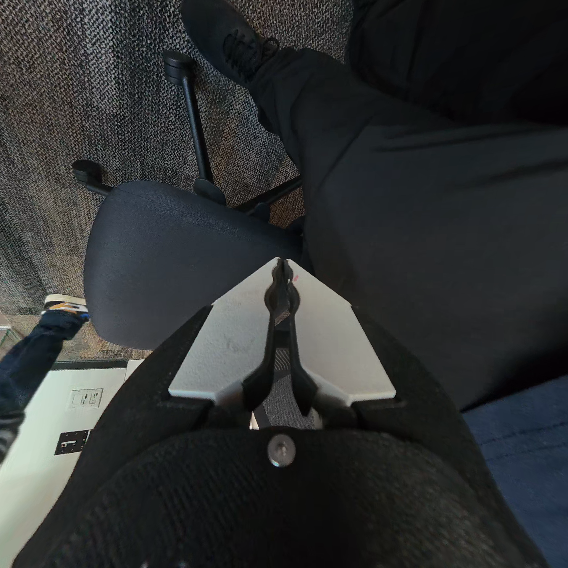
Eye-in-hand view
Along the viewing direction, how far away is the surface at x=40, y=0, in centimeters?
Looks like 44.5 centimeters.
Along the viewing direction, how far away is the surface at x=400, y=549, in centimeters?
Looks like 3.8 centimeters.
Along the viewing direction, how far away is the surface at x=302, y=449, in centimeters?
Looks like 5.0 centimeters.
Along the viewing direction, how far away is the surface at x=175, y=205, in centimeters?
Looks like 33.4 centimeters.
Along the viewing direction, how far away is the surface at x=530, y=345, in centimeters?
Looks like 13.5 centimeters.
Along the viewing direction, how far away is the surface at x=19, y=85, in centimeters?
Looks like 53.2 centimeters.
